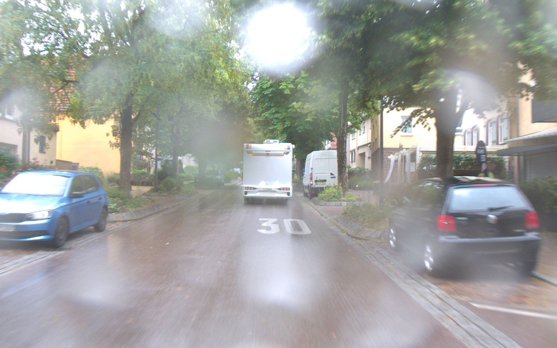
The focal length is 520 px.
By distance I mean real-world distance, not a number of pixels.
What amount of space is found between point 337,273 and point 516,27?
18.5 feet

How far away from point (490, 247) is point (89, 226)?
8.77 meters

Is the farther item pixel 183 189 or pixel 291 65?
pixel 183 189

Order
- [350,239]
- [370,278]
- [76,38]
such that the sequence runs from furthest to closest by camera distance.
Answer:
[76,38] → [350,239] → [370,278]

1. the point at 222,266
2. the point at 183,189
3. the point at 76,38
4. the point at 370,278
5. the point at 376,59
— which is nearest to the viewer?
the point at 370,278

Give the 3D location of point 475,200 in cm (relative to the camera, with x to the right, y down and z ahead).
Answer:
(282, 36, 749)

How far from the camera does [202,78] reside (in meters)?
19.8

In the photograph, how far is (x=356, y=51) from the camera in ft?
36.0

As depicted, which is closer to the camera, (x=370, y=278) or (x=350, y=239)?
(x=370, y=278)

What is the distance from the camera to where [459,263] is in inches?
292

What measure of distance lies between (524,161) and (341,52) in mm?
14937

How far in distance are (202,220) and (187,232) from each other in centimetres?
314

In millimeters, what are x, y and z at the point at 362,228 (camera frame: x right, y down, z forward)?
(2036, 1250, 12659)

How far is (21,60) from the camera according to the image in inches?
681

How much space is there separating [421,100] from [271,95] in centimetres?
2632

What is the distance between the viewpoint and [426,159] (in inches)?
924

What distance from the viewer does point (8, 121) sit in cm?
2529

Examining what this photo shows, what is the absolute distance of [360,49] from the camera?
1109 centimetres

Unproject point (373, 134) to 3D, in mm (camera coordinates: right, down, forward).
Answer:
(7992, -3220, 43988)

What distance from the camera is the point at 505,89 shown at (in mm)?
12846

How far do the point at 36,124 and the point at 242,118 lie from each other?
2223cm

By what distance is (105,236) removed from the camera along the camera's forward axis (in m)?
12.1
